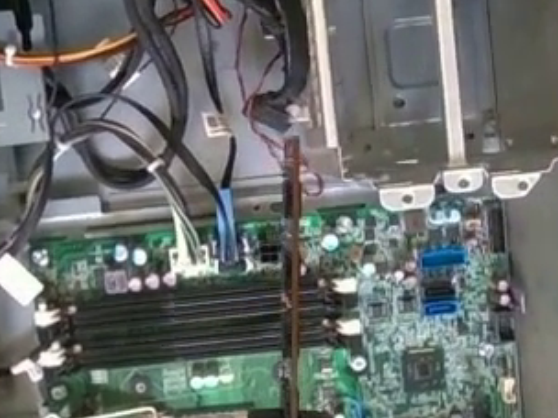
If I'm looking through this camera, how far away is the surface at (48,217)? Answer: About 0.370 m
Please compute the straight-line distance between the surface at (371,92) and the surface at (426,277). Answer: About 0.100 m
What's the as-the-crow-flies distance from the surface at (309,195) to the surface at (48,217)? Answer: About 0.135 m
